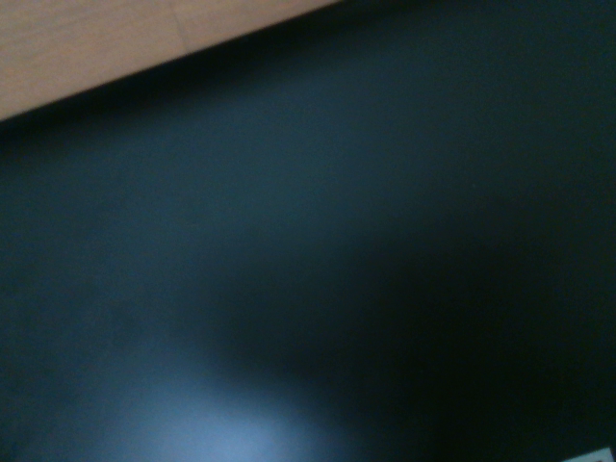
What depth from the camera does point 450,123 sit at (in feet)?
0.642

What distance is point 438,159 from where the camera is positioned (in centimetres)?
19.7

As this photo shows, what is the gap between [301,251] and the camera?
0.664ft
